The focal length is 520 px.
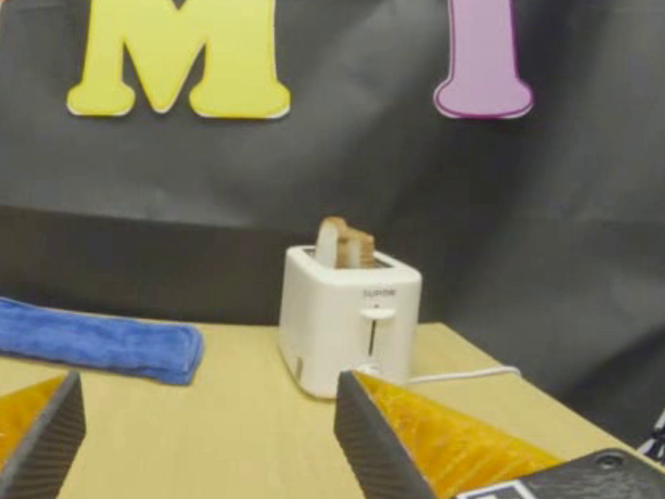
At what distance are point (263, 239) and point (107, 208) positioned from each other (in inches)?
9.47

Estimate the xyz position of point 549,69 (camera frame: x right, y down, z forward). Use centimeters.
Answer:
(33.0, -27.2, 65.2)

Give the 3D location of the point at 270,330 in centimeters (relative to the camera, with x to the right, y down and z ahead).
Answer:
(-9.0, 14.2, 76.7)

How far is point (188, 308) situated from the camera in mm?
754

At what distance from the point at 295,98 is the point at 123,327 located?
0.43 meters

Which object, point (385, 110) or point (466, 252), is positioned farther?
point (466, 252)

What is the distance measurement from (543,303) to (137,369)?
58.9 centimetres

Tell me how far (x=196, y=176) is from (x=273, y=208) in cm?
12.3

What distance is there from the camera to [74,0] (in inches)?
25.67

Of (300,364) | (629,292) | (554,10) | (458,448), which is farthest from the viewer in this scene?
(629,292)

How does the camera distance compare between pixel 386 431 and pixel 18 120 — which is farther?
pixel 18 120

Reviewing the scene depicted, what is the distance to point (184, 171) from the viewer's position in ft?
2.31

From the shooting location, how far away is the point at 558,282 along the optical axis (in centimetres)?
74.3

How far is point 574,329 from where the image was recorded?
0.76 meters

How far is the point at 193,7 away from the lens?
658 millimetres

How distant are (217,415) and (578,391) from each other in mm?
617

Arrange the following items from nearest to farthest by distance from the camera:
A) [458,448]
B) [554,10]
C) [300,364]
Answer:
[458,448]
[300,364]
[554,10]

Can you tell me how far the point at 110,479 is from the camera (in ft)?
1.16

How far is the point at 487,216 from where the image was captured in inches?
28.77

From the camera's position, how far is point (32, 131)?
0.67 m

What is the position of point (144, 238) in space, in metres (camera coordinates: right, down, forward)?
(-0.275, -0.013, 0.713)

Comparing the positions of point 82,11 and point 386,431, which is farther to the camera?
point 82,11

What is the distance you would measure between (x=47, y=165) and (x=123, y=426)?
48.7 cm
